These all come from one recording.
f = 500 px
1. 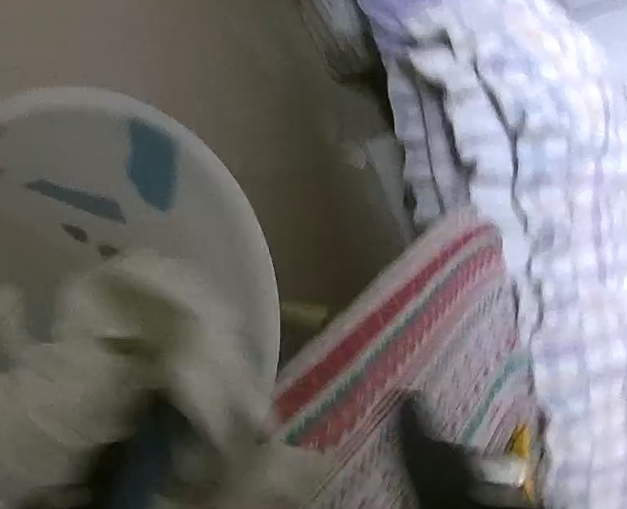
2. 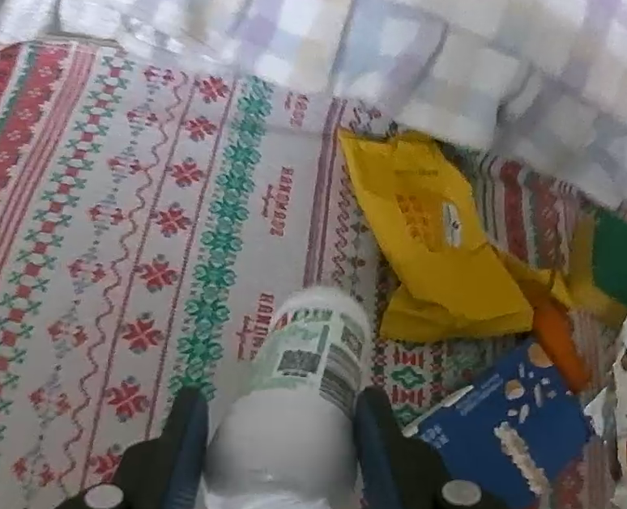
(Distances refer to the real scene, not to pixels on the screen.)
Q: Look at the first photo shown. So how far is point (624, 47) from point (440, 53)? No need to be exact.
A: 2118 millimeters
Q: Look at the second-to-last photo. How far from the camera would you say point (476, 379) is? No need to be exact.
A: 412 millimeters
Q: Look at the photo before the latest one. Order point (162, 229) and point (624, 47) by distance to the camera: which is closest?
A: Point (162, 229)
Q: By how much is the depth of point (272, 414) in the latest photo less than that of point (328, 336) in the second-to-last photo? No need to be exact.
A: 183 millimeters
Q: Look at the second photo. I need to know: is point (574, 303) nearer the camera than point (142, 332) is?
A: No
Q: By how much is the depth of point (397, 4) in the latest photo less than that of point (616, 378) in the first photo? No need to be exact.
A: 231 millimeters
